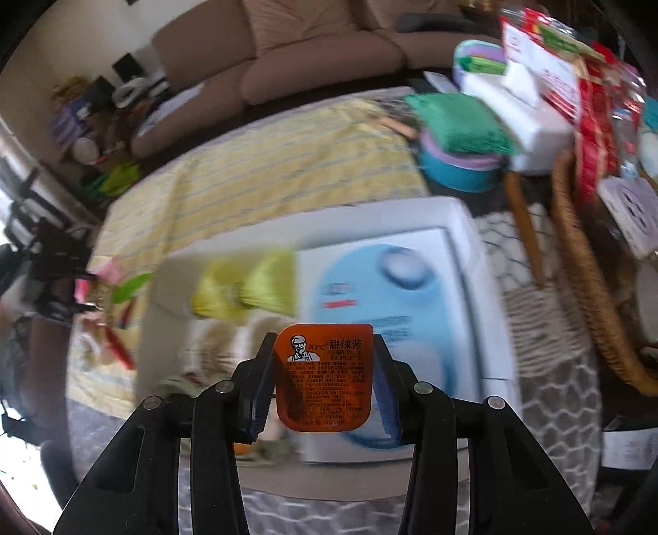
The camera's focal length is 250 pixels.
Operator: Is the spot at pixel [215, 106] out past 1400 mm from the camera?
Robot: No.
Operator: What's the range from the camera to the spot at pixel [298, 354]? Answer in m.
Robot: 0.107 m.
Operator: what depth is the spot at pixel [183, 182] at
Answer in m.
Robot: 0.419 m.
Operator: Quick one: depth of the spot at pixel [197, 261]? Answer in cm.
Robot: 24.0 cm.
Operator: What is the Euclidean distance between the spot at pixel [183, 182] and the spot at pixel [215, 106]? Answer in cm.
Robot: 59.6 cm.
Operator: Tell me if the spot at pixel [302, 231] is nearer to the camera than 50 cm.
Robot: Yes.
